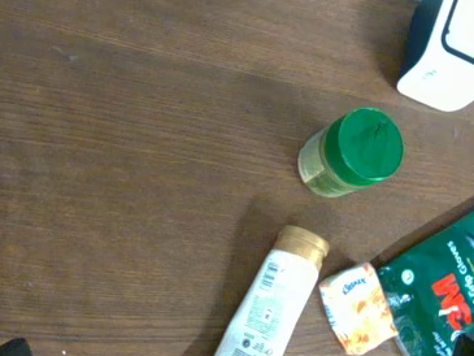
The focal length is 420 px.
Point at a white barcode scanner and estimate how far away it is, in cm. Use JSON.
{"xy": [461, 21], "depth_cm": 43.1}
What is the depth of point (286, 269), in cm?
36.5
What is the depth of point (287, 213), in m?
0.421
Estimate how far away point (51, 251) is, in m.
0.349
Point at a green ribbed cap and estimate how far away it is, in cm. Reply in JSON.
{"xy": [364, 140], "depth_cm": 36.0}
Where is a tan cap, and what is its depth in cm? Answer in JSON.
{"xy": [298, 242], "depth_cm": 37.2}
